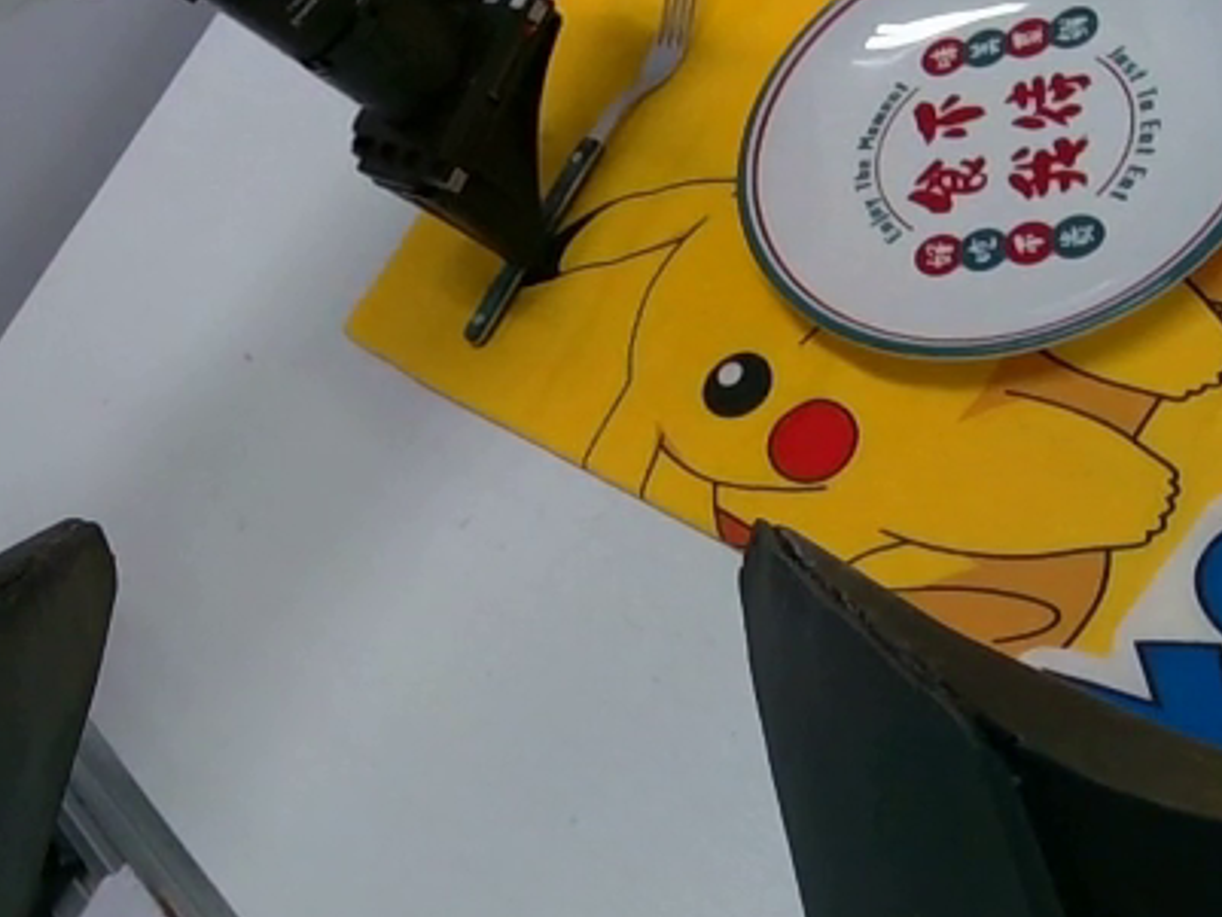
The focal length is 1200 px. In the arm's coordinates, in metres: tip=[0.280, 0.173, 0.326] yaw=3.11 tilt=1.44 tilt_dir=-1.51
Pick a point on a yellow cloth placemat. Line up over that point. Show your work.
Yellow cloth placemat: pixel (1162, 510)
Going straight down, the gripper lands at: (985, 880)
Error right in the picture: about 0.078 m
Error up in the picture: about 0.108 m
Picture right, in the arm's axes = (cos(yaw), sin(yaw)) = (cos(3.11), sin(3.11)) = (-1.000, 0.032)
Picture up, in the arm's axes = (-sin(yaw), cos(yaw)) = (-0.032, -1.000)
Move = error right * picture right + error up * picture up = 0.078 * (-1.000, 0.032) + 0.108 * (-0.032, -1.000) = (-0.081, -0.106) m
Target = tip + move = (0.280, 0.173) + (-0.081, -0.106) = (0.199, 0.067) m
Distance to move = sqrt((-0.081)^2 + (-0.106)^2) = 0.133 m
Lined up already (within 0.02 m)? 0.133 >= 0.02, so no
